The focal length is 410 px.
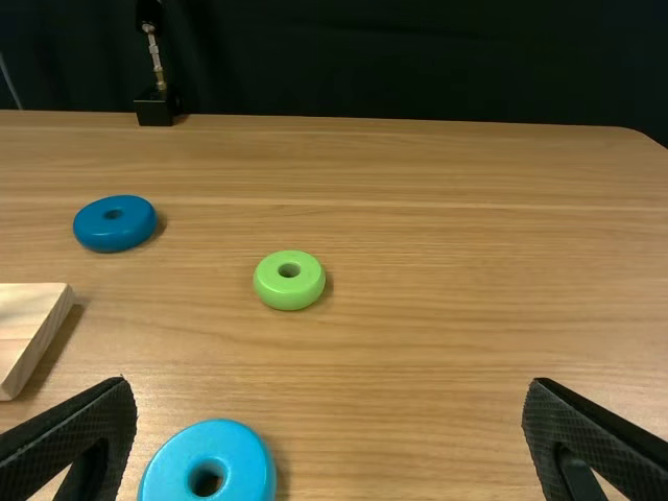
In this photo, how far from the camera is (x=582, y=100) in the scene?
670 mm

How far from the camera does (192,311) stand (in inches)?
11.57

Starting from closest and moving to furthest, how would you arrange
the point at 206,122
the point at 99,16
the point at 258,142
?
the point at 258,142 → the point at 206,122 → the point at 99,16

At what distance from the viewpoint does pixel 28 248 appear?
1.126ft

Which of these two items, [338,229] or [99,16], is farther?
[99,16]

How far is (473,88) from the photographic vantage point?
26.21 inches

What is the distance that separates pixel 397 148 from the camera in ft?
1.678

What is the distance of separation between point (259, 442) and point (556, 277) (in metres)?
0.269

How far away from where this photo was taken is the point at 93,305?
11.65 inches

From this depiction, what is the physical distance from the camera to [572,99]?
2.198 ft

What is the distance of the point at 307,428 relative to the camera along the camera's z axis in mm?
229

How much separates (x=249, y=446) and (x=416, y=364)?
0.388ft

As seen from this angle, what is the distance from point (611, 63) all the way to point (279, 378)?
719mm

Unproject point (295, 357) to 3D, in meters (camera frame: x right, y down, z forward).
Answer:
(-0.021, 0.069, 0.266)

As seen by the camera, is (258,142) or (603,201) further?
(258,142)

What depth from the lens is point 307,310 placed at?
0.977 ft

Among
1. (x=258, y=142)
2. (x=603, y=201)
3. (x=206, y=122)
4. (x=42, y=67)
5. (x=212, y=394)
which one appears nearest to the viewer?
(x=212, y=394)

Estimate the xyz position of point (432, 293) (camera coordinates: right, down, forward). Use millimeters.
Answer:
(82, 32, 315)

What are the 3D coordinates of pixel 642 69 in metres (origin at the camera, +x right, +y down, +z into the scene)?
(0.500, -0.291, 0.637)

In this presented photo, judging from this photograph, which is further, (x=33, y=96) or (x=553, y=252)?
(x=33, y=96)

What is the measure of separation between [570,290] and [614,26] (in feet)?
1.716

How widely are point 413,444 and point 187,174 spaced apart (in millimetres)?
359

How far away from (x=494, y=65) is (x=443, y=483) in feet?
2.098
